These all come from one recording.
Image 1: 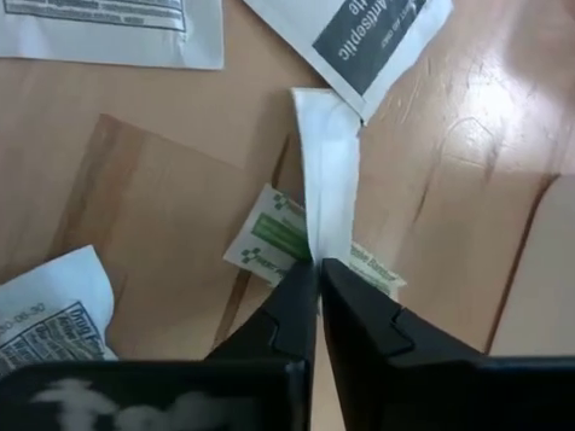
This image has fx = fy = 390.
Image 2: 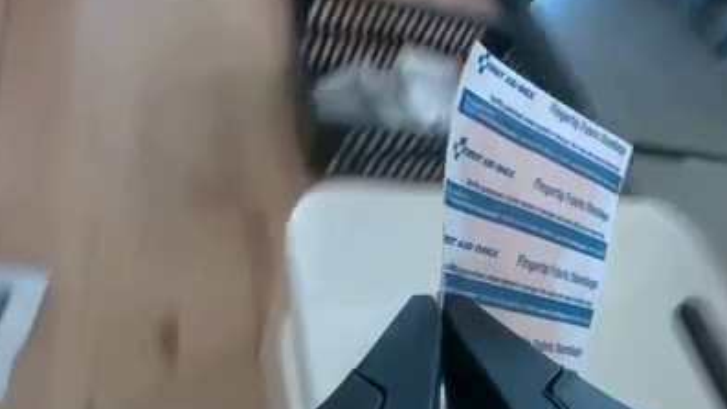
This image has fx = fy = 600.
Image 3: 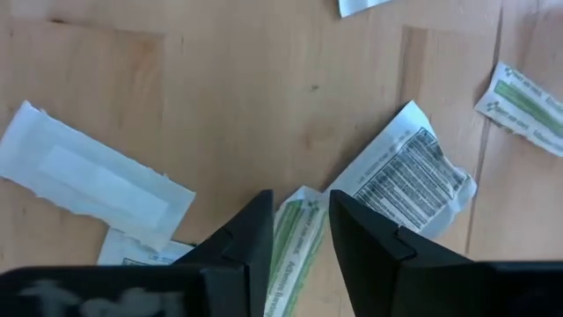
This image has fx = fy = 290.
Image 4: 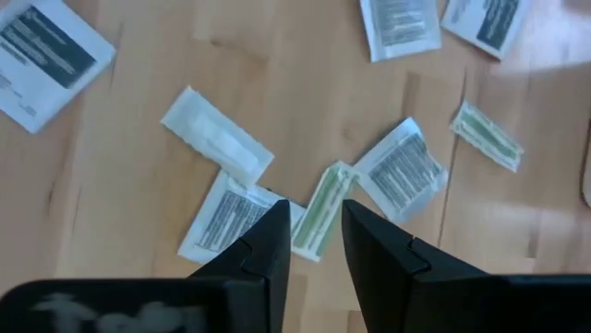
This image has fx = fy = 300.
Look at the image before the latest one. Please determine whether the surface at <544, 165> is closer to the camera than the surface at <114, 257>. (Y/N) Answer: N.
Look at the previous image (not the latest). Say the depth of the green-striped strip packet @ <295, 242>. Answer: 11.3 centimetres.
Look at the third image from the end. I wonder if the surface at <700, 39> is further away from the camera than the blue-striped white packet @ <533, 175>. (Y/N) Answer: Y.
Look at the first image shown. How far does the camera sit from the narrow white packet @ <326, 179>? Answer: 11.0 centimetres.
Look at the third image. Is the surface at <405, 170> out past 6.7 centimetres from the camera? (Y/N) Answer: Y.
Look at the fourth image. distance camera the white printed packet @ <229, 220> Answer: 16.8 centimetres.
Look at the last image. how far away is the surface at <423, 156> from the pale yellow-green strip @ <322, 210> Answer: 7.4 centimetres.
